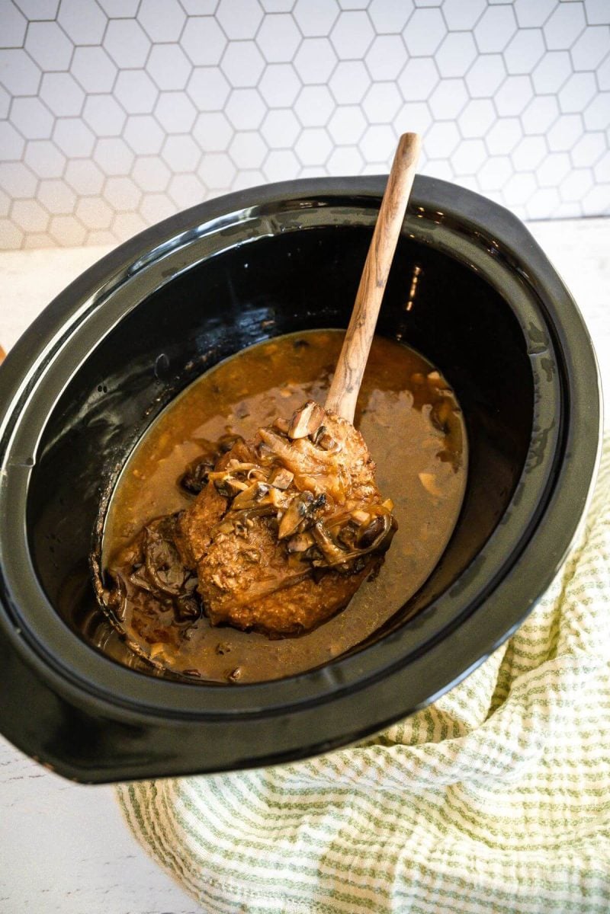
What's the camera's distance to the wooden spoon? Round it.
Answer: 27 in
